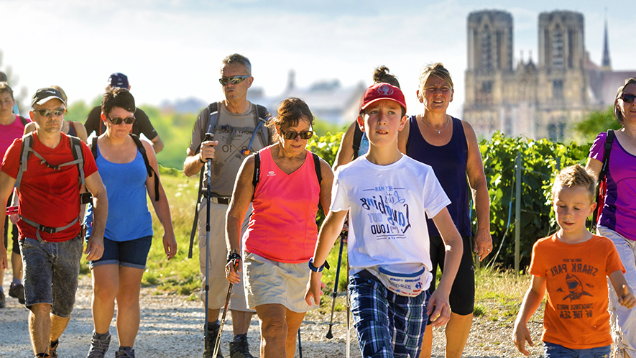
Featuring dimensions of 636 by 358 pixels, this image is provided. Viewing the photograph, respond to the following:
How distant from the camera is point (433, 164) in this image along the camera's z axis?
46.8 feet

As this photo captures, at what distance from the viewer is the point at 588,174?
11.3m

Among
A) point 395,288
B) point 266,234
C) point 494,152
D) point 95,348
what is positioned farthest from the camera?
point 494,152

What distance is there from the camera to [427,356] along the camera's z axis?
50.0ft

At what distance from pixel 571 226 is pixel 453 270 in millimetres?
684

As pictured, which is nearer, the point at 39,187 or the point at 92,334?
the point at 39,187

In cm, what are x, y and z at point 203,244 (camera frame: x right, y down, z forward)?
(-89, 51, 1914)

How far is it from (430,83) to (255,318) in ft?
37.8

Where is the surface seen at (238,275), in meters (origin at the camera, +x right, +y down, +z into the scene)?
(-0.46, 0.56, 14.18)

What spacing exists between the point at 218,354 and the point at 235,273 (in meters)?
4.94

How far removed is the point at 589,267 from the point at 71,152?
19.9 ft

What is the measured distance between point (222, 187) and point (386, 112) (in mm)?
7575

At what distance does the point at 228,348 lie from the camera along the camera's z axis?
64.8ft

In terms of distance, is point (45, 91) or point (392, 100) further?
point (45, 91)

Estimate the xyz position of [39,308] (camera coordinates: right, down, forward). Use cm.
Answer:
(-187, 87, 1654)

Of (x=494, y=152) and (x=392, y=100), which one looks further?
(x=494, y=152)

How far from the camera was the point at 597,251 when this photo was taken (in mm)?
11191

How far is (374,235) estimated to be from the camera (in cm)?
1076

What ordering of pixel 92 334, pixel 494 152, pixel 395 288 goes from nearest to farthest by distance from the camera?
pixel 395 288
pixel 92 334
pixel 494 152

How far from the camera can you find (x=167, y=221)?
1680 centimetres

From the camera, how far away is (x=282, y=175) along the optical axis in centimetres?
1440

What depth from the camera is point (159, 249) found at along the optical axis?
115 ft

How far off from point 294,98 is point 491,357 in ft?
18.1
